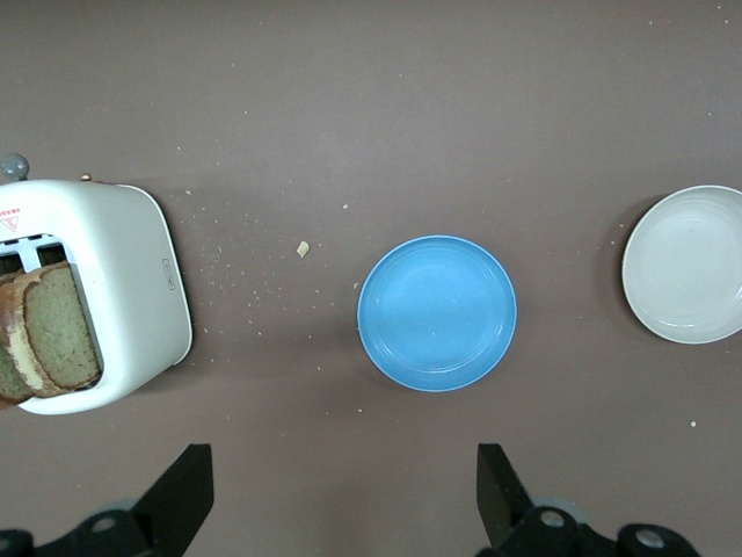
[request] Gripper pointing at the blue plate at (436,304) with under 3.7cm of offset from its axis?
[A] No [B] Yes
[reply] A
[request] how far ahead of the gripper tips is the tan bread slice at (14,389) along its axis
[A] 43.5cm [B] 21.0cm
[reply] B
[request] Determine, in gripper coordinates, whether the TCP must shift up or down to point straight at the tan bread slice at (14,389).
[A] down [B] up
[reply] A
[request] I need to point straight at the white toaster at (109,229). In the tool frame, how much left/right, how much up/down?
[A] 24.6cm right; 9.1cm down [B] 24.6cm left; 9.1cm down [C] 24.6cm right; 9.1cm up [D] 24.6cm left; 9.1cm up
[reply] D
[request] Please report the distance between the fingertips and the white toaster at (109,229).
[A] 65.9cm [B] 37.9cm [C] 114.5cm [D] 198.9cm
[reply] B
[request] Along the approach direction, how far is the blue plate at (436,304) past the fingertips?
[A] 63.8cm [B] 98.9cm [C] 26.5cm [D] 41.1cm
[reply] D
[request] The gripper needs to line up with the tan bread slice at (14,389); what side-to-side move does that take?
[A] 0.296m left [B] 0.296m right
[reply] A
